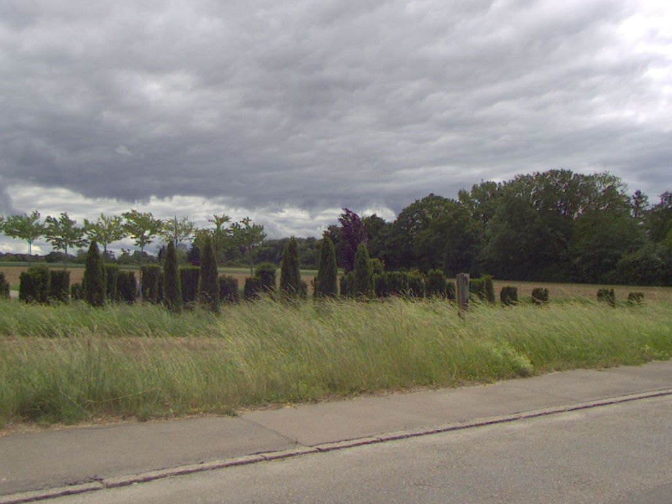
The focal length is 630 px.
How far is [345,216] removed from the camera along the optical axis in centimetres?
2830

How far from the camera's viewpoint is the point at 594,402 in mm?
8087

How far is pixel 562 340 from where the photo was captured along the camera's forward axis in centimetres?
1150

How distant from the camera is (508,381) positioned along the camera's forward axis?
9111mm

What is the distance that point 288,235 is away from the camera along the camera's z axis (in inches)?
784

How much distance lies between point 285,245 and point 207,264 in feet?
8.20

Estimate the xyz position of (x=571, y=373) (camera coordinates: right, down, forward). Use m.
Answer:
(3.45, 1.74, 9.97)

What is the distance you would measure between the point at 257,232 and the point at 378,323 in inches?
734

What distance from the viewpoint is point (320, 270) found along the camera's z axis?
19.8 meters

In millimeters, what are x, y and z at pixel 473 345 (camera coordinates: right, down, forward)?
(2057, 1381, 10015)

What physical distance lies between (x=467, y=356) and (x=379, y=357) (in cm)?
158

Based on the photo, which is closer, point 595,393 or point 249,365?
point 249,365

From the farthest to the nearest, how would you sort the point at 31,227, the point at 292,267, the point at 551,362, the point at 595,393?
the point at 31,227 → the point at 292,267 → the point at 551,362 → the point at 595,393

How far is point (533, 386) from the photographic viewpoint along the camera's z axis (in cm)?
877

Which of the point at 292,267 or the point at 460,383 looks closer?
the point at 460,383

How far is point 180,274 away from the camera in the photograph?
2062 centimetres

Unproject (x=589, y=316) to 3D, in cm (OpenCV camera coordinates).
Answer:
(491, 122, 1318)

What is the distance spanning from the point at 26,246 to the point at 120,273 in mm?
6590

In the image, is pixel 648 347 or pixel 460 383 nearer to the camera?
pixel 460 383

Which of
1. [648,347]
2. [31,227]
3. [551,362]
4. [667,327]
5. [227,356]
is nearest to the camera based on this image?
[227,356]

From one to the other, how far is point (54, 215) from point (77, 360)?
21.3m

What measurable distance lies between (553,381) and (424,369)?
1765 mm

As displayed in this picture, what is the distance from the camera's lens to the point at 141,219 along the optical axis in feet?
86.3
